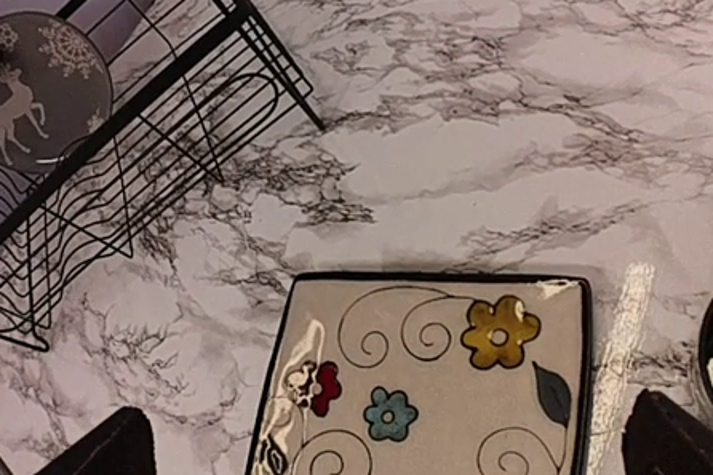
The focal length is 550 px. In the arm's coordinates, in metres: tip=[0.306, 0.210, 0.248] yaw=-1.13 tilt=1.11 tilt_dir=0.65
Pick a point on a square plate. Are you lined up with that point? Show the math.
Square plate: pixel (422, 423)
Spot straight below the gripper: (541, 473)
Gap right in the image ~ -0.070 m
Gap up in the image ~ 0.039 m
Image right, in the arm's axes = (cos(yaw), sin(yaw)) = (cos(-1.13), sin(-1.13)) = (0.427, -0.904)
Image up, in the arm's axes = (-sin(yaw), cos(yaw)) = (0.904, 0.427)
Move = gap right * image right + gap up * image up = -0.070 * (0.427, -0.904) + 0.039 * (0.904, 0.427) = (0.005, 0.080) m
Target = tip + move = (0.306, 0.210) + (0.005, 0.080) = (0.311, 0.290) m
Distance to move = sqrt(0.005**2 + 0.080**2) = 0.080 m
Lined up (within 0.02 m)? 0.080 >= 0.02, so no
